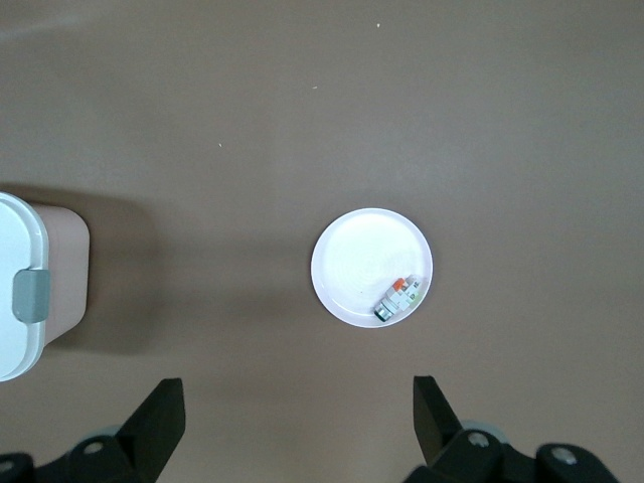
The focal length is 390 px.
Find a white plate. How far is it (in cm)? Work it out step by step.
Pixel: (372, 247)
Endpoints: (311, 268), (432, 268)
Size in the image = 432 - 311 = 121 px
True size ≈ 18.5 cm
Depth = focal length × true size / size in the image = 390 × 18.5 / 121 = 59.6 cm
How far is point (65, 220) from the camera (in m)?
0.552
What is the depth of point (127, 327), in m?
0.630
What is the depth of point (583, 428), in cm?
63.3
